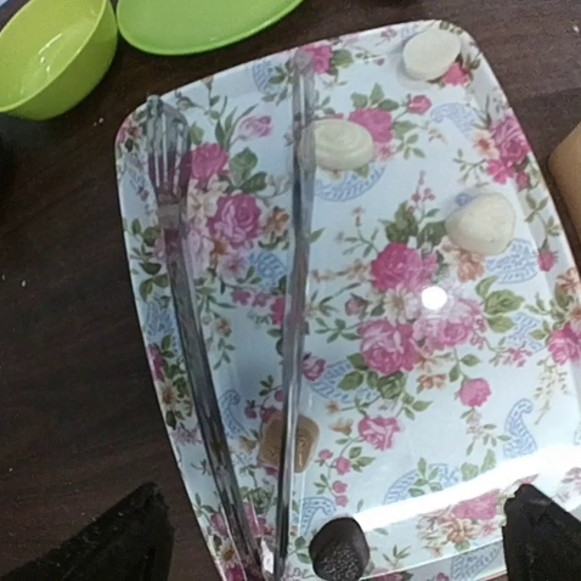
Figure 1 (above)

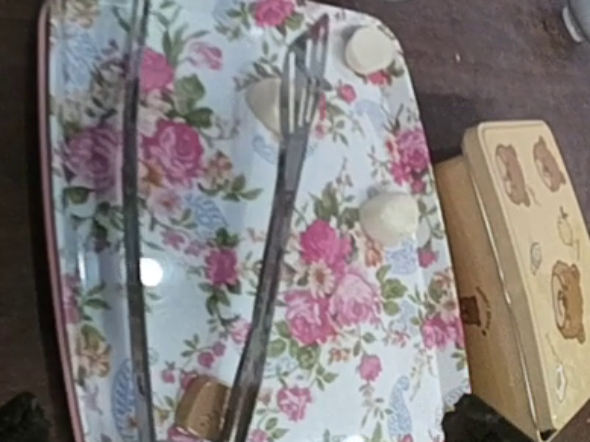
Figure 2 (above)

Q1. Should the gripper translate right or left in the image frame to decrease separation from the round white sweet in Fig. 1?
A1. Right.

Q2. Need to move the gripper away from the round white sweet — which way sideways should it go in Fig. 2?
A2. Left.

